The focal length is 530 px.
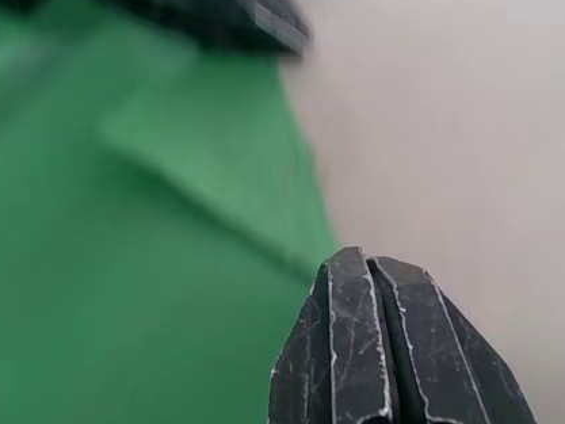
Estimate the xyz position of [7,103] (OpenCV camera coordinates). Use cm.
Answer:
(-7.7, -3.1, 15.6)

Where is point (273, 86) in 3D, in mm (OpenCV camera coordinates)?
(-3, -36, 151)

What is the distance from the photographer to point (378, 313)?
70 mm

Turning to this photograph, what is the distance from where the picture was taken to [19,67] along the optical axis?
0.520 feet

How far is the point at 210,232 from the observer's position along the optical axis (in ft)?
0.400

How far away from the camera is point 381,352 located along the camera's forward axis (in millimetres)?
64

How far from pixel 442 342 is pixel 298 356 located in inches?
0.72

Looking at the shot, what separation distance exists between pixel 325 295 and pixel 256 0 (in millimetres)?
92

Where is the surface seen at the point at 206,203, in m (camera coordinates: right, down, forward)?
(-0.017, -0.002, 0.125)

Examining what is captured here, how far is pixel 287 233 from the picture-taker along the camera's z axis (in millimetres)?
119

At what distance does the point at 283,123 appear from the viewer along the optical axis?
0.145m

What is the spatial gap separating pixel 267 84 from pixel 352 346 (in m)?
0.102

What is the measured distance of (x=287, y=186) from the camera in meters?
0.128

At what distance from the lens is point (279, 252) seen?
116mm

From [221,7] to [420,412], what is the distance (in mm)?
113

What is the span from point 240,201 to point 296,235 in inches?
0.64

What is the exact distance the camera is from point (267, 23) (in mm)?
142
